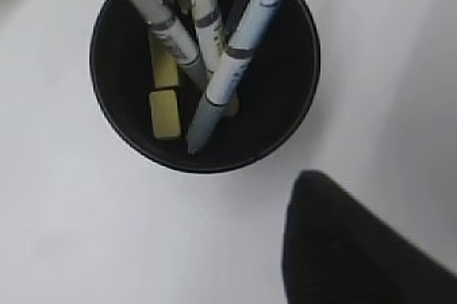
[INFO] the tan eraser at 162,100 lateral side vs the fingertips: Right.
[INFO] the pen holder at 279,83 lateral side vs the fingertips: Right.
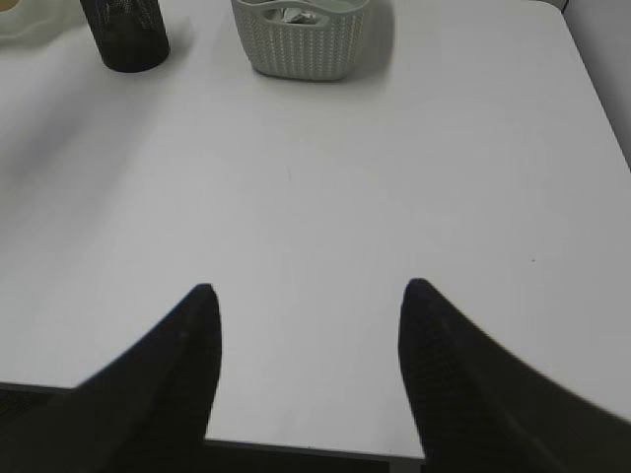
[INFO] the basket at 320,51 lateral side vs the fingertips: Right.
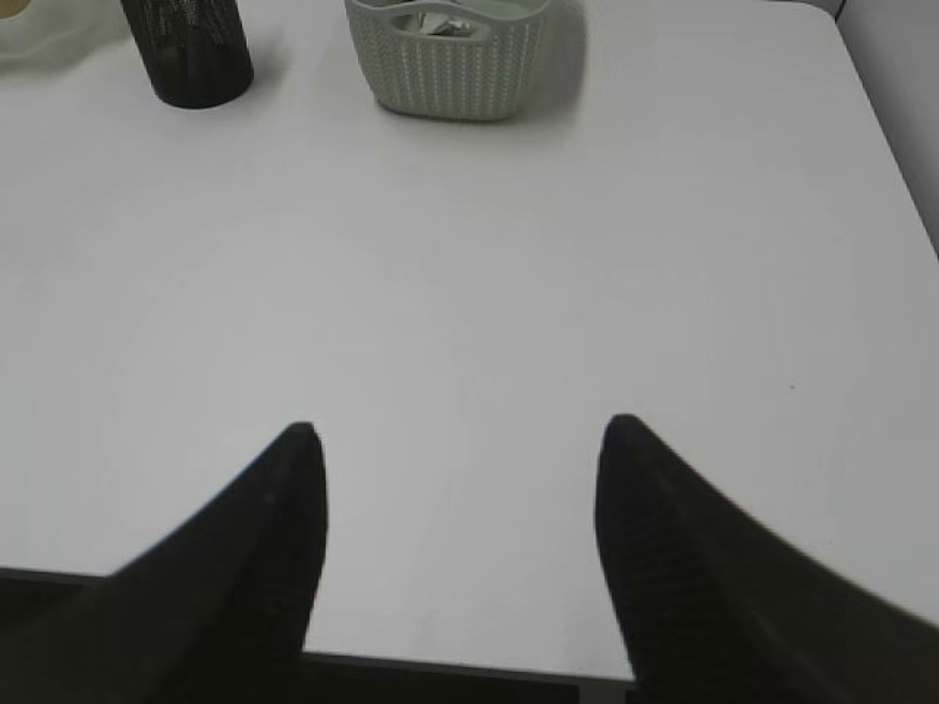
[INFO] the basket at 477,77 lateral side vs the fingertips: Right.
